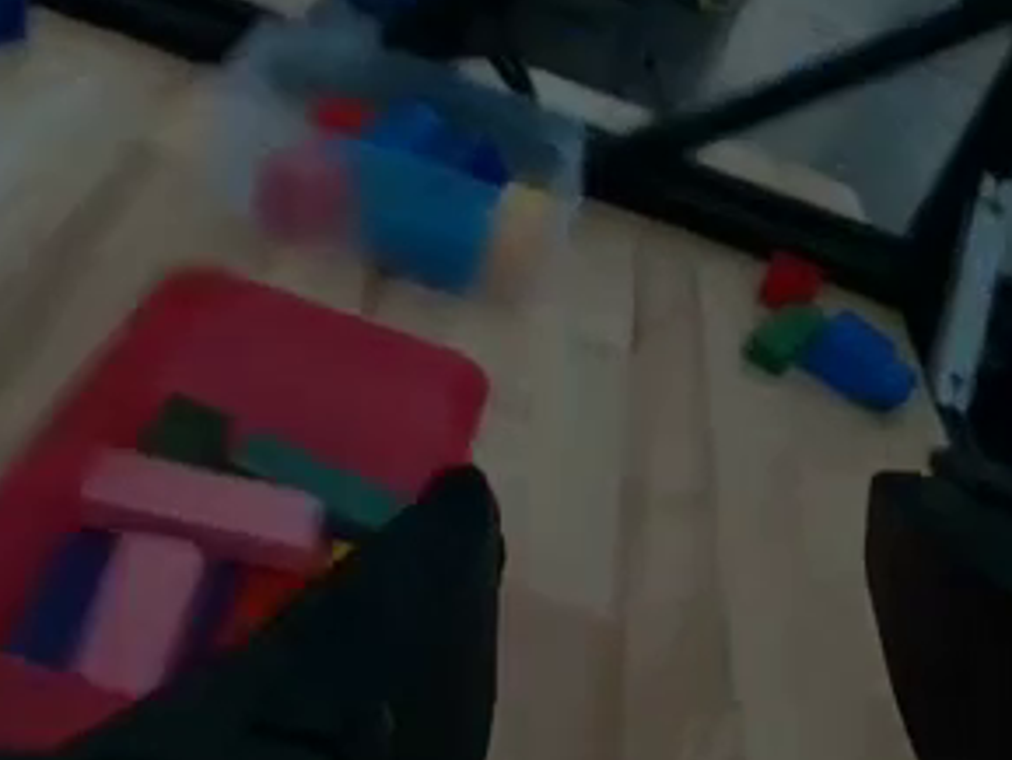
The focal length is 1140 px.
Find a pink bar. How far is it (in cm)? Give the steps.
Location: (253, 520)
Opposite edges: (85, 484), (320, 537)
Size in pixels = sqrt((320 - 85)**2 + (537 - 484)**2) = 241 px
Real size ~ 7.7 cm
Distance from the camera = focal length * real size / size in pixels = 1140 * 7.7 / 241 = 36.4 cm
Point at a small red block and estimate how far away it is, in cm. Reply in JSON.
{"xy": [789, 274], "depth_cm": 70.4}
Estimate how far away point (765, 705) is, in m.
0.434
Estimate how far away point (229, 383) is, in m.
0.436
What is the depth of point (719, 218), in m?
0.749
